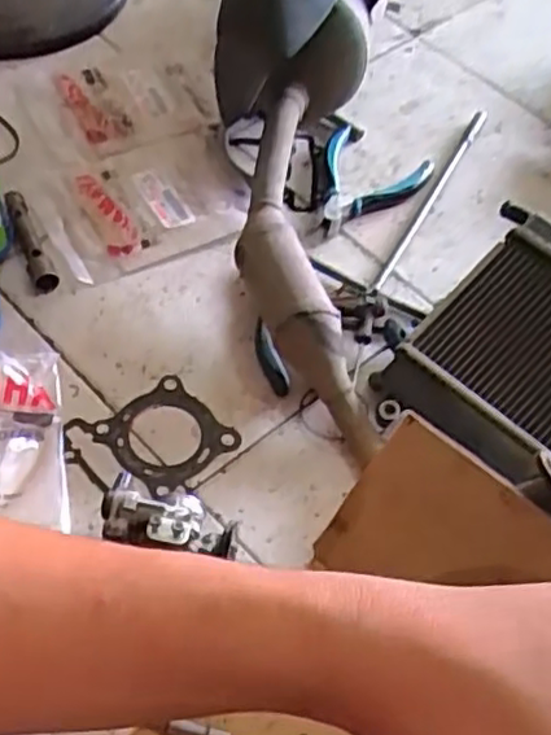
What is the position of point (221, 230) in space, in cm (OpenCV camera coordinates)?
(-5.4, -13.1, 82.0)

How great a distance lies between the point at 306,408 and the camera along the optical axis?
27.65 inches

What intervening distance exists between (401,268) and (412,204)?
0.324 feet

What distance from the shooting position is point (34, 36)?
3.214ft

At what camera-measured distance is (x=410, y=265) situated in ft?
2.705

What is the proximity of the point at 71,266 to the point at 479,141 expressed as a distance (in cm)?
48.0

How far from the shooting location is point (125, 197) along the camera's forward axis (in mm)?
819

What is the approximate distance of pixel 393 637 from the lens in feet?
0.674

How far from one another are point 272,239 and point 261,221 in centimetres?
2.2

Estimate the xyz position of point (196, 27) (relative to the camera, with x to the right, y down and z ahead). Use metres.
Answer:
(-0.086, -0.357, 0.921)

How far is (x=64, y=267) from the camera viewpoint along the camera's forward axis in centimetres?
76.0

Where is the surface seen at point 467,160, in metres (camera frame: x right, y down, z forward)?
(0.207, -0.221, 0.939)

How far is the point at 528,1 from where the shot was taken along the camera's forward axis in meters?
1.130

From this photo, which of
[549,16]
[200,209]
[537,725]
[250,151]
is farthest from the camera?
[549,16]

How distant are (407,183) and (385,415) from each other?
0.318m

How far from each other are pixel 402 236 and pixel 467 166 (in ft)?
0.463

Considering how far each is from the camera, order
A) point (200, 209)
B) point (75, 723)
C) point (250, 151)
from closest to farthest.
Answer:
1. point (75, 723)
2. point (200, 209)
3. point (250, 151)

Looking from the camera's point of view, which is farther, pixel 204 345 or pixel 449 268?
pixel 449 268

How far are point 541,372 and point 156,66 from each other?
540 mm

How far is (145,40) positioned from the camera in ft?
3.138

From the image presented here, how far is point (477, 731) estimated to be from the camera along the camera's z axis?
189mm

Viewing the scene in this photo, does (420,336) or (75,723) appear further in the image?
(420,336)

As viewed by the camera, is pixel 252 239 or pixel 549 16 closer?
pixel 252 239
